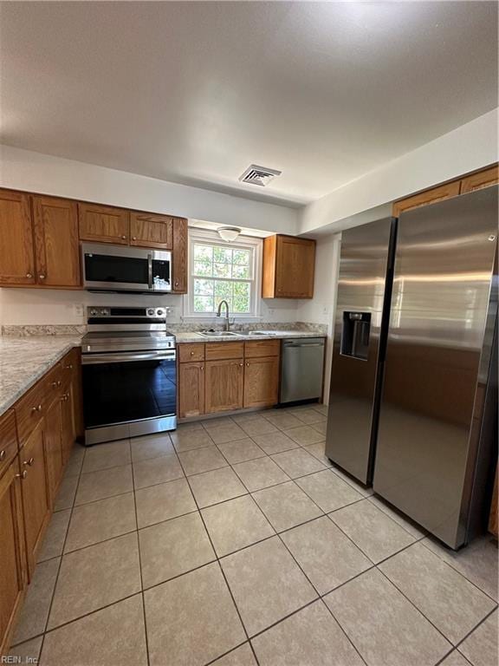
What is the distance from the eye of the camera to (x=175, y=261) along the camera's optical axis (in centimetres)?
288

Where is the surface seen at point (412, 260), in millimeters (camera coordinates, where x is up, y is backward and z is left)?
(431, -1665, -972)

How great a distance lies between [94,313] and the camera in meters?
2.80

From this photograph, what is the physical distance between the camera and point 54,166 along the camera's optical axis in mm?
2436

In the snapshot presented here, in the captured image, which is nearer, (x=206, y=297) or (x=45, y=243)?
(x=45, y=243)

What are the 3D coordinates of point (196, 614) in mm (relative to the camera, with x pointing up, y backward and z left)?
(-1187, -1181, 225)

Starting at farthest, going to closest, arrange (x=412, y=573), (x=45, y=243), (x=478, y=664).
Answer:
(x=45, y=243) > (x=412, y=573) > (x=478, y=664)

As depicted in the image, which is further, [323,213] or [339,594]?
[323,213]

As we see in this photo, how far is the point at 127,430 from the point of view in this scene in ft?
8.48

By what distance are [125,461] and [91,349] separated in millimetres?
958

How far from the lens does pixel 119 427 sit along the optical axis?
2549 mm

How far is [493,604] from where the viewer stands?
4.12ft

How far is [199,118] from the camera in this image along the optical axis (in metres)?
1.83

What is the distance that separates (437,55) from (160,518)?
9.34ft

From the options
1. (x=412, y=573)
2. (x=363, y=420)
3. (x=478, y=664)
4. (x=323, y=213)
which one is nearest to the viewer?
(x=478, y=664)

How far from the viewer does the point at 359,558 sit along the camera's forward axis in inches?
57.5

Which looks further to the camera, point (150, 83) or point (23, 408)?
point (150, 83)

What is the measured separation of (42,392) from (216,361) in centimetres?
166

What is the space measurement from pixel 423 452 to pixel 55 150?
138 inches

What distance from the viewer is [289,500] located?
6.13 ft

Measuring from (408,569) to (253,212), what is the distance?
10.9ft

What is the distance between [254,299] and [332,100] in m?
2.39

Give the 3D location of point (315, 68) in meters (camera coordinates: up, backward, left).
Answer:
(1.34, -1.42, -0.34)
